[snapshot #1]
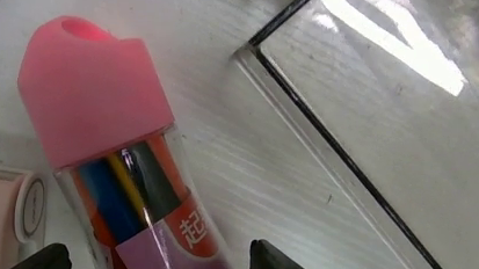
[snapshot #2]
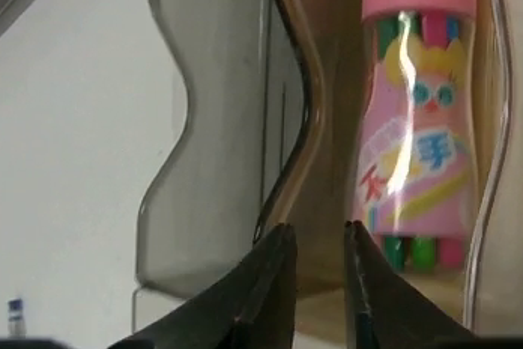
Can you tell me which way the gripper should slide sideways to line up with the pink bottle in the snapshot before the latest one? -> left
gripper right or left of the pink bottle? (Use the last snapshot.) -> left
